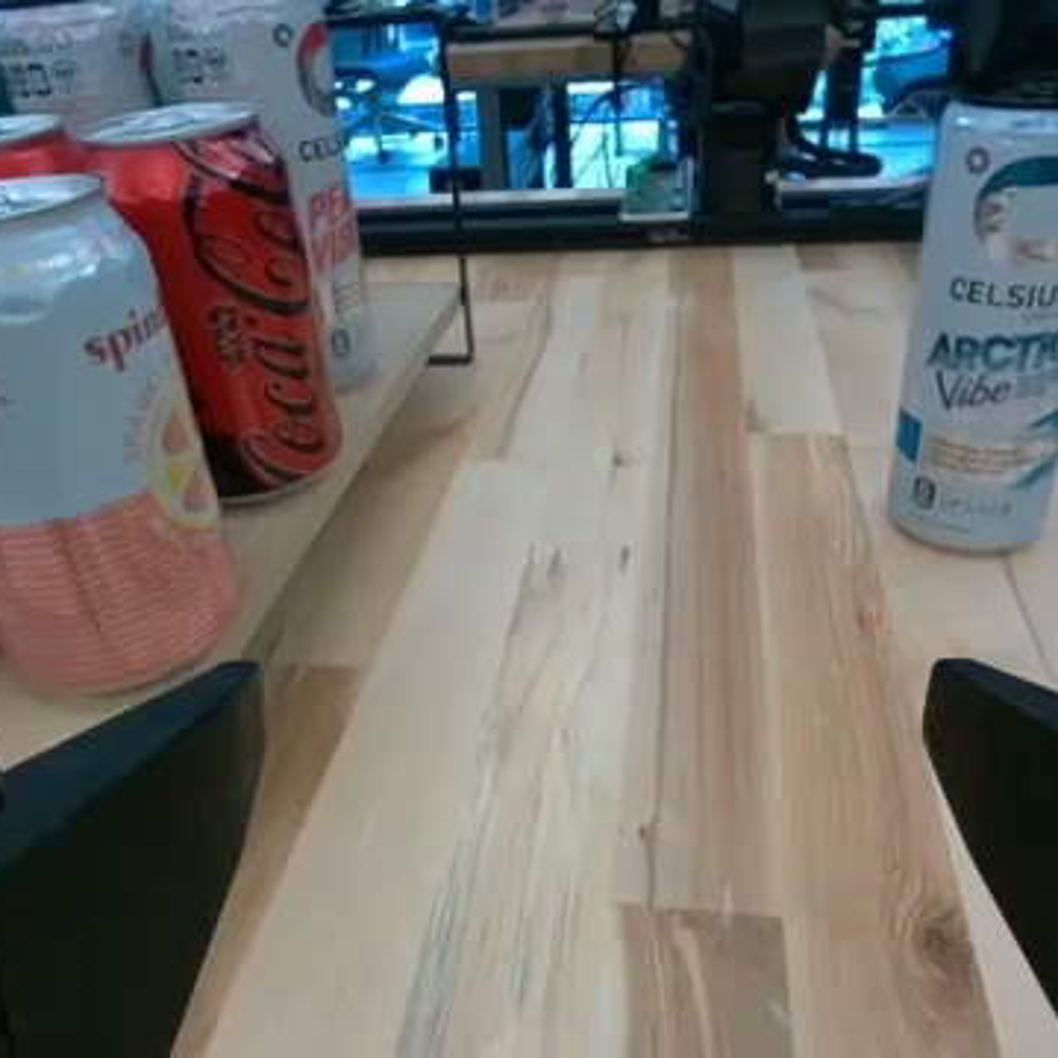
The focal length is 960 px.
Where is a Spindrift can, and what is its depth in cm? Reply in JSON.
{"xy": [1038, 148], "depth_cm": 28.4}
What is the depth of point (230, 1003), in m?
0.239
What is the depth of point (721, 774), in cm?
28.9
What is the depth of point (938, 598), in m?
0.351
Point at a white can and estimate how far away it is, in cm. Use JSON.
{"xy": [248, 45], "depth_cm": 35.1}
